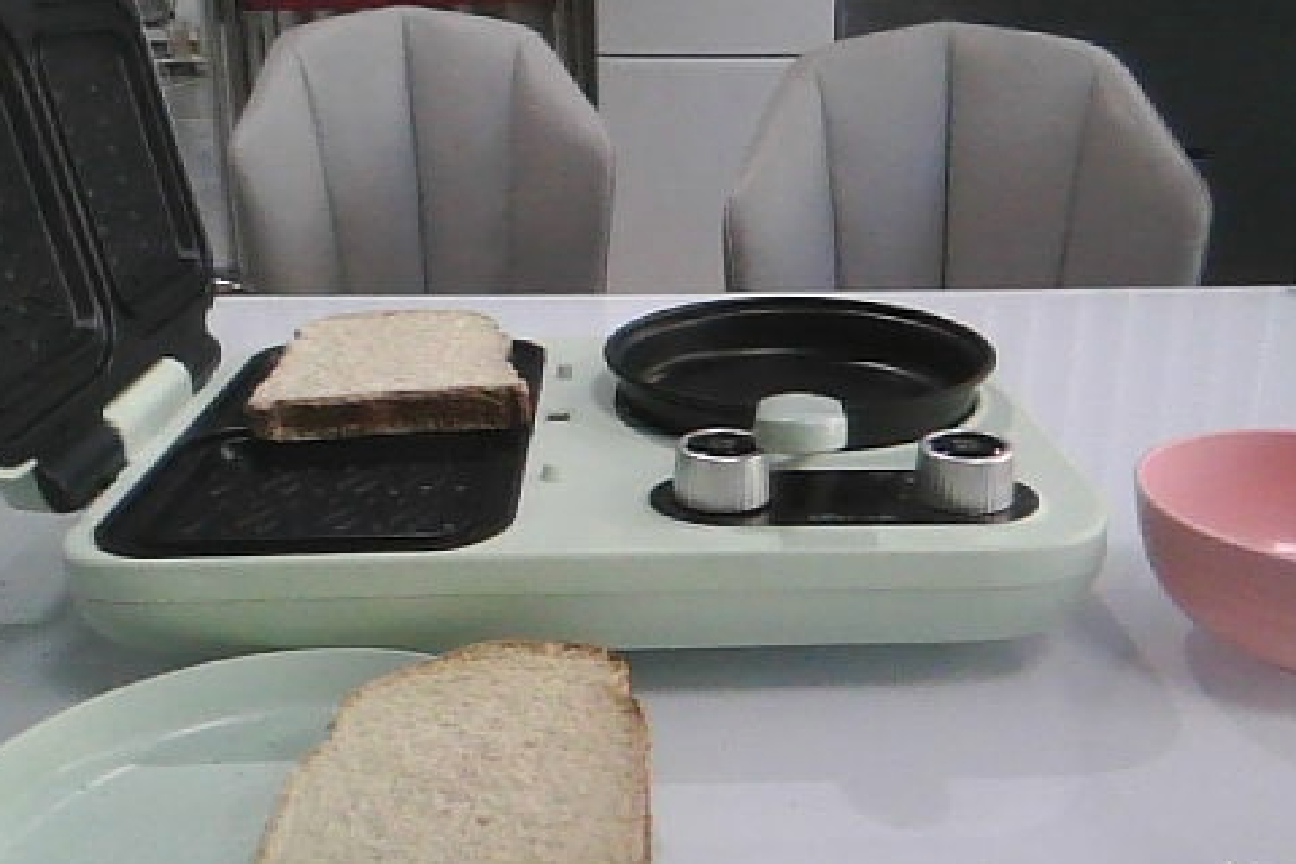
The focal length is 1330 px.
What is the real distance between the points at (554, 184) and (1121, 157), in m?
0.749
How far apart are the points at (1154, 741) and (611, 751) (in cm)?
18.8
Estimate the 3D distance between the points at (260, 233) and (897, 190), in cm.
80.3
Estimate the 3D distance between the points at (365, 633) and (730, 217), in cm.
97.7
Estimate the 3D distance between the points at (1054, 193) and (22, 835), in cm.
125.3
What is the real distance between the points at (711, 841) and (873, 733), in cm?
7.9
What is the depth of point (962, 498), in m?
0.445
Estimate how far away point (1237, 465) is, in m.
0.524
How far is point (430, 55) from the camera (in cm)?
180.6
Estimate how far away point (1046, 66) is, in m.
1.398
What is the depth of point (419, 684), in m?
0.408
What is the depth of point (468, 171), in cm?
179.4
